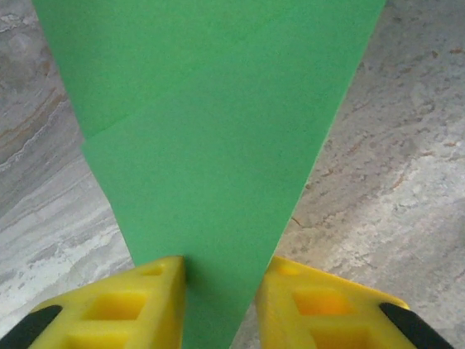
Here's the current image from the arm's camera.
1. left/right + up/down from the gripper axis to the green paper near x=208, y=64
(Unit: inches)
0.1 in to the left, 2.0 in up.
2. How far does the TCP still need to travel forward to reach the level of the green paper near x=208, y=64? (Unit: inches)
1.4 in.
